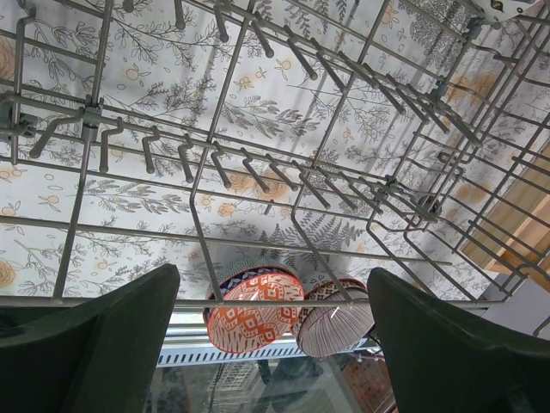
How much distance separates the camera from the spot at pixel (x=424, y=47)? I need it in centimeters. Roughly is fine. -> 35 cm
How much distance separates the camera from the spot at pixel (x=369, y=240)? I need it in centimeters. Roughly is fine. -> 49 cm
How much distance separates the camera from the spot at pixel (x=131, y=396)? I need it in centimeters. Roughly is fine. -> 10 cm
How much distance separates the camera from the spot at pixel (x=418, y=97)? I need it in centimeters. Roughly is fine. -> 33 cm
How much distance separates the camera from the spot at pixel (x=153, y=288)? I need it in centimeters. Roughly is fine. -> 12 cm
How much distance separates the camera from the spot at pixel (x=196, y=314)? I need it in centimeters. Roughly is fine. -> 45 cm
